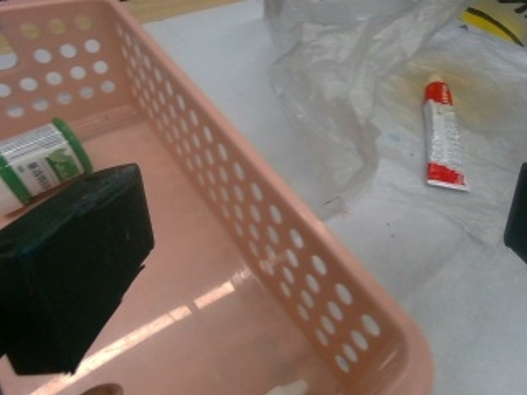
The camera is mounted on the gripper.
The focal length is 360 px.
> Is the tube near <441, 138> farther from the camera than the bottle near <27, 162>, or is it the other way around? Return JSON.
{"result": "tube"}
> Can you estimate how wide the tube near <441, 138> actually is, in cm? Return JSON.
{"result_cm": 2.9}
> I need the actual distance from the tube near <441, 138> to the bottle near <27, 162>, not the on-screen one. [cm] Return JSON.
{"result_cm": 28.3}
